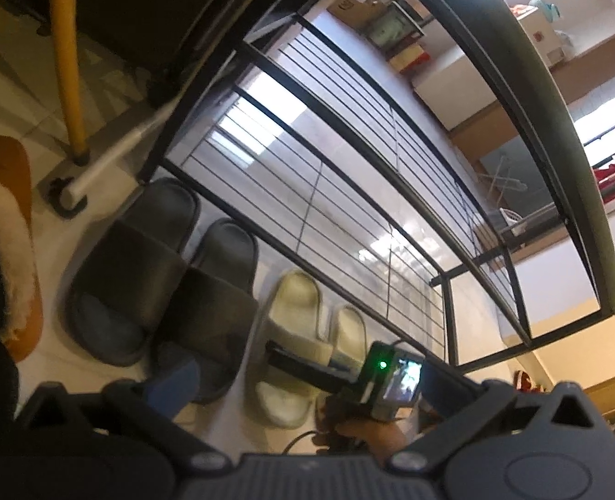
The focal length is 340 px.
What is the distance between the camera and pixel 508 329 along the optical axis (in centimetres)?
128.7

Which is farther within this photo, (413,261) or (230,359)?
(413,261)

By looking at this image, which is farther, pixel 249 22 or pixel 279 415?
pixel 279 415

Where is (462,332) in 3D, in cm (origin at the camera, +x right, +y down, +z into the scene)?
(50.4, 25.8, 100.6)

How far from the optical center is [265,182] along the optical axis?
0.653 metres

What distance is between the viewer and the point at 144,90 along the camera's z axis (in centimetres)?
54.5

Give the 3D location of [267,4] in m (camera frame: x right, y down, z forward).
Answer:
(-0.040, -0.249, 0.279)

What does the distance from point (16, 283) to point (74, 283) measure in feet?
0.248

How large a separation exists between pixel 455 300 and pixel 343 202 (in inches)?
21.85

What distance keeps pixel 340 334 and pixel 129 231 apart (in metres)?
0.381

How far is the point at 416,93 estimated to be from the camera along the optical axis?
258.6cm

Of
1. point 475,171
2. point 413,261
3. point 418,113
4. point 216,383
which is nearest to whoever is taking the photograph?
point 216,383

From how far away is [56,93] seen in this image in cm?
40.4

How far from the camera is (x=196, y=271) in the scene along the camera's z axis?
390mm

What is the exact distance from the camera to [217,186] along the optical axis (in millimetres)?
563

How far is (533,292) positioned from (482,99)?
1.774 meters

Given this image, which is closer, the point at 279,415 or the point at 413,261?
the point at 279,415

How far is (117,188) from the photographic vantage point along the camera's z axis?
1.398ft

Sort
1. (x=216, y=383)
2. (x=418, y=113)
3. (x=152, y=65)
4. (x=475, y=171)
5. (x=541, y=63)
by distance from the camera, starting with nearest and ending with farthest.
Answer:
(x=541, y=63), (x=216, y=383), (x=152, y=65), (x=418, y=113), (x=475, y=171)

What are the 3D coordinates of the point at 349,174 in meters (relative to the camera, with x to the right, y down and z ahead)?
(0.116, -0.208, 0.923)

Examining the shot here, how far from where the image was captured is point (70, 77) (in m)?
0.279

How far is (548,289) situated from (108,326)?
1568 millimetres

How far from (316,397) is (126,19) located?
68.1 centimetres
